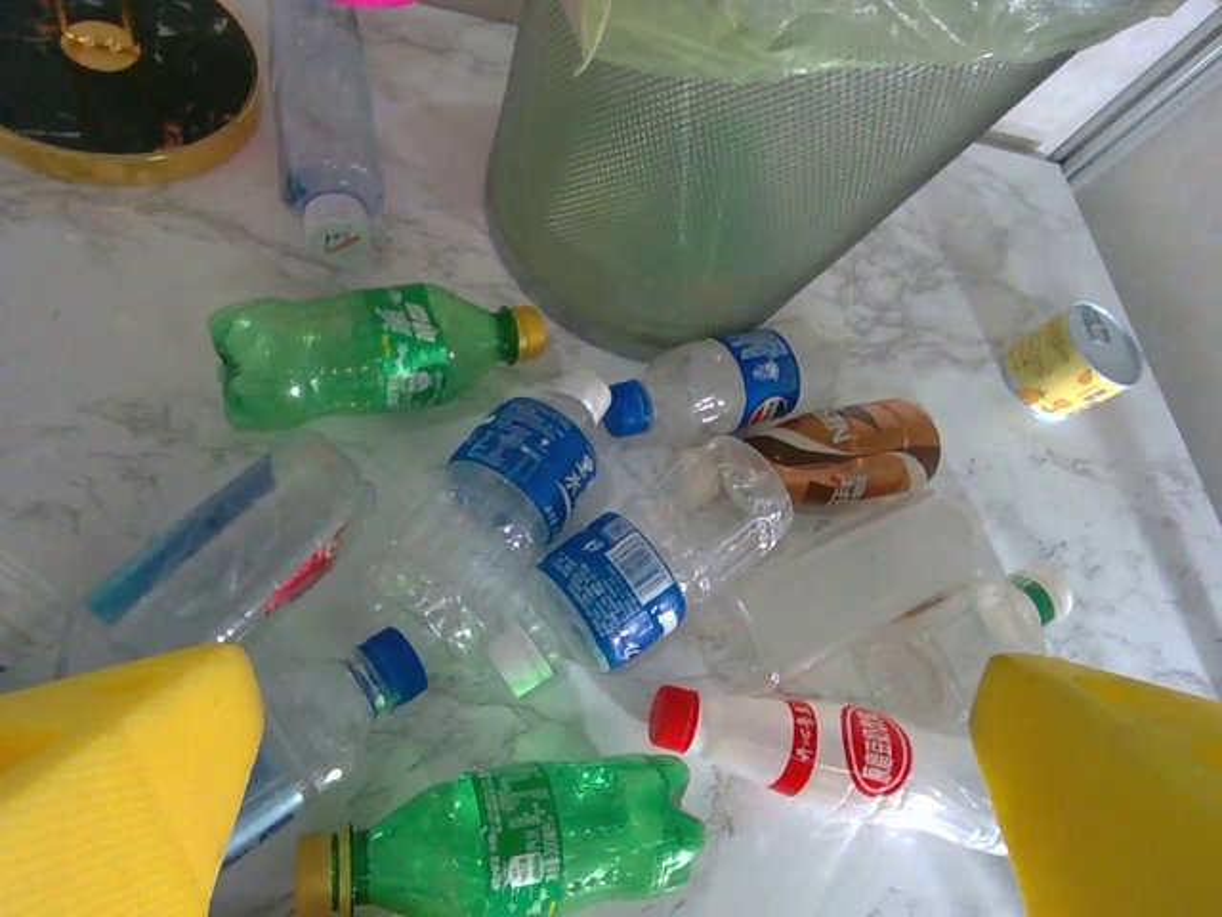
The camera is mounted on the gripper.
Hit the small yellow can @ [1074, 362] sideways toward the nearest side edge of the frame. Which way is that, left or right? right
If the small yellow can @ [1074, 362] were spun around to face directly toward the white red-capped bottle @ [802, 742], which side of the picture would it be facing, left or right? left
If image x increased to the left instead, would the x of the green bottle @ [506, 831] minus the x of the white red-capped bottle @ [802, 742] be negative or positive? positive
Counting pixel rows from the top of the image, which of the white red-capped bottle @ [802, 742] or the small yellow can @ [1074, 362] has the higher row index? the white red-capped bottle
